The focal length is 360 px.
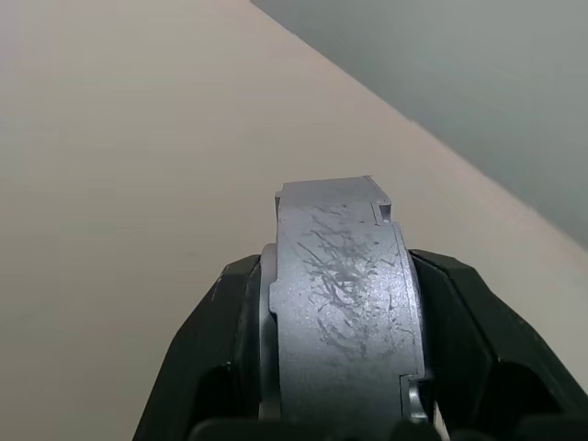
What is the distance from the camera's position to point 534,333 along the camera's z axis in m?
0.065

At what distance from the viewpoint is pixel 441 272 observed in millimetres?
78

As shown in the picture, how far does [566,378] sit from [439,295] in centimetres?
2.4

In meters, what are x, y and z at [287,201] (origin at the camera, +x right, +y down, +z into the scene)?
(-0.002, -0.006, 0.098)

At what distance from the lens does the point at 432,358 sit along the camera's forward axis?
0.248ft

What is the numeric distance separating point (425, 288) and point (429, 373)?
1.9cm

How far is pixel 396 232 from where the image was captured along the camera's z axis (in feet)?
0.290

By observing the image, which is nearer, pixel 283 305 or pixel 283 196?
pixel 283 305

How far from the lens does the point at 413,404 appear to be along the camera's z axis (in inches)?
2.66

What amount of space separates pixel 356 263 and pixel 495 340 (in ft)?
0.102

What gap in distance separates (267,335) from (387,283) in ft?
0.092

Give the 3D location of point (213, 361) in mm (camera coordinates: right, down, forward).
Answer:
(-14, 23, 61)

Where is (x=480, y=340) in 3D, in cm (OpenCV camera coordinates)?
(3.2, 2.0, 6.2)

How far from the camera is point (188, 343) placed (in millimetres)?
64

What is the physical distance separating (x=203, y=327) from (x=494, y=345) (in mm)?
51

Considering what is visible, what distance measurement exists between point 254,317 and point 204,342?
0.56 inches

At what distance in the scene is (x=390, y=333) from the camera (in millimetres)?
73

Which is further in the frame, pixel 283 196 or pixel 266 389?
pixel 283 196

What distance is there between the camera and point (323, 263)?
8.2cm

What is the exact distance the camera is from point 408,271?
0.080 metres
